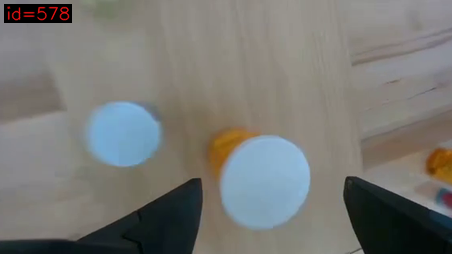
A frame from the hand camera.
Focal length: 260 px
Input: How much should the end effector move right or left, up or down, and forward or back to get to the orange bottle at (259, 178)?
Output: Head 1cm to the left, 0cm up and 1cm forward.
